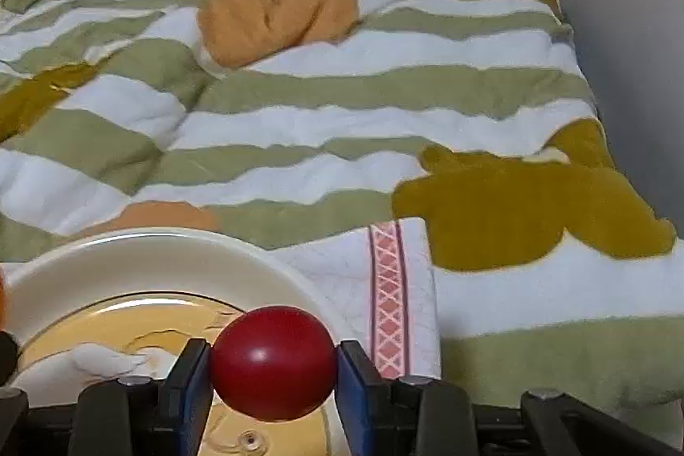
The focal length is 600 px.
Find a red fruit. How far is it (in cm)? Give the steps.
Position in the image: (276, 357)
Edges: (273, 307), (273, 421)
Size in pixels = 421 - 307 = 114 px
Physical size ≈ 2.7 cm
Depth = focal length * physical size / size in pixels = 600 * 2.7 / 114 = 14.2 cm
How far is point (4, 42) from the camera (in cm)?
86.0
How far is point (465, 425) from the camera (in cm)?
8.3
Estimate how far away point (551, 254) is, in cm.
38.3
